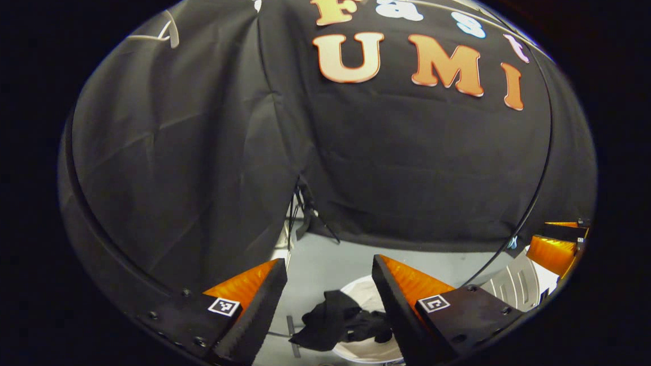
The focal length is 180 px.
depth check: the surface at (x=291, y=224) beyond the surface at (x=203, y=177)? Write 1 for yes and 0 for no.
1
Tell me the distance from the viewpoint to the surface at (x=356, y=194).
101.3cm
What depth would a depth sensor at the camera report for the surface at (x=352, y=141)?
86.2cm
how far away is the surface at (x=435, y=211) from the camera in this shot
91.3cm
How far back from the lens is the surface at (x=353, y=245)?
112.2cm
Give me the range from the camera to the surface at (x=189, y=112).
44.3cm
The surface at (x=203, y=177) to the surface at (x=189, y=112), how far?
27.9cm
